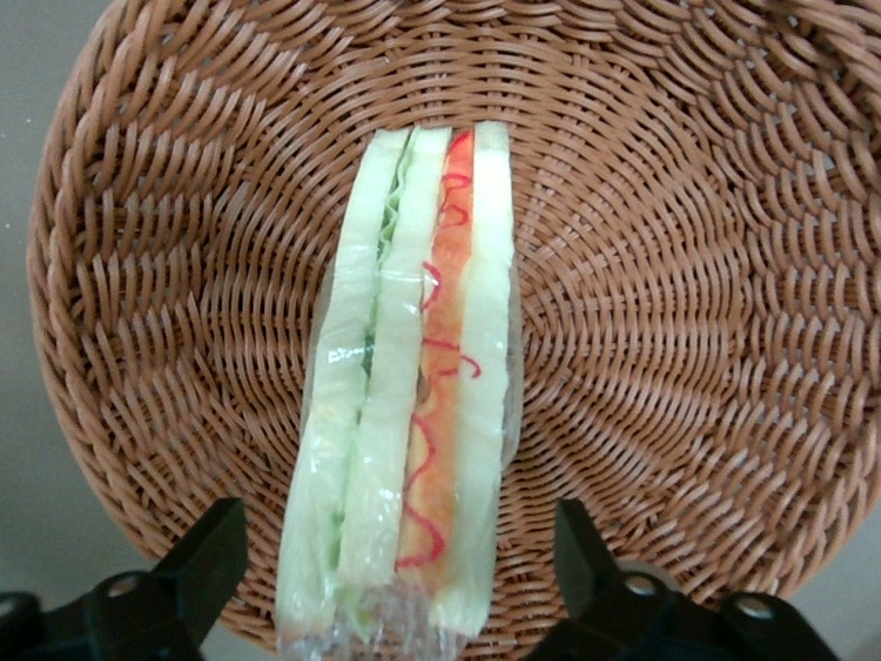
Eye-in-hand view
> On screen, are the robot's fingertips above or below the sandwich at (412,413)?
Below.
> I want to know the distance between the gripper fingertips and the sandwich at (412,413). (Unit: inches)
Approximately 1.9 inches.
